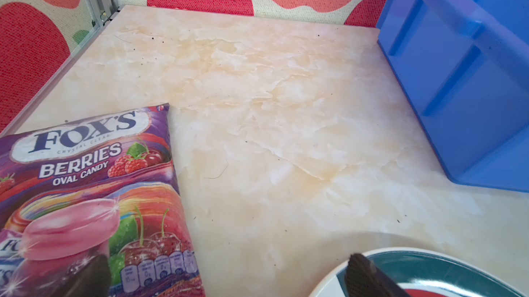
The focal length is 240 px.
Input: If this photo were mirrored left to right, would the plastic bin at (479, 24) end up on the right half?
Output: no
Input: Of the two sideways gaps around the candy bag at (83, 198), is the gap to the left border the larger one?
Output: no
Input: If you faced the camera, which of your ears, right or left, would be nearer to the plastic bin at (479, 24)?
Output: left
